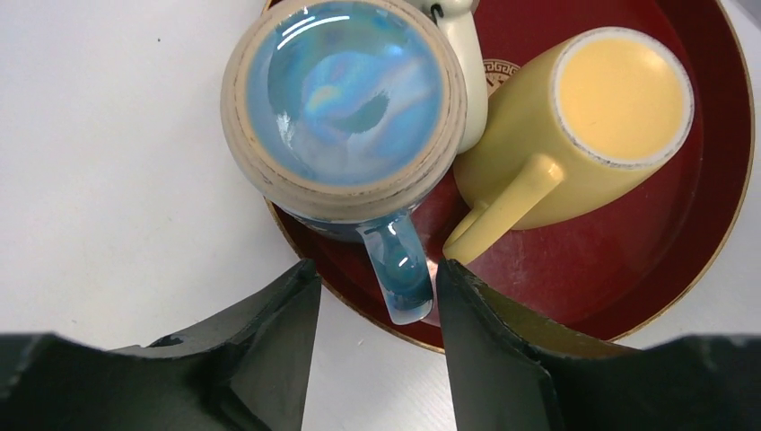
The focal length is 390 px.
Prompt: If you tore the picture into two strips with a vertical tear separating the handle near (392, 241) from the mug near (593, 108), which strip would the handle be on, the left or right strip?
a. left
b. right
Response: a

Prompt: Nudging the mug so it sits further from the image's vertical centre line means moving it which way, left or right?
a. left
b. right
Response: b

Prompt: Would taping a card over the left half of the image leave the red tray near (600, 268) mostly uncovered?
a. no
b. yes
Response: b

